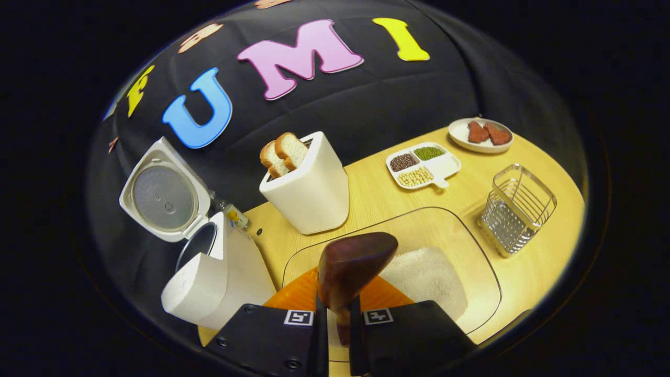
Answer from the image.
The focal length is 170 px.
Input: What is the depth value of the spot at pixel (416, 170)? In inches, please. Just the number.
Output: 13.5
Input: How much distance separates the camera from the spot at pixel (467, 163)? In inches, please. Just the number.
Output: 11.4
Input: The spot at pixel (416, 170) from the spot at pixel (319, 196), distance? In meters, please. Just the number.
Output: 0.225
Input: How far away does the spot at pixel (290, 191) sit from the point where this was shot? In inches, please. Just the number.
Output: 10.5
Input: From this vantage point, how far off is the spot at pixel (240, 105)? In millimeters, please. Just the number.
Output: 409
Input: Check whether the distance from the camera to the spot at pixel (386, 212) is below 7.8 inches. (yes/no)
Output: No.
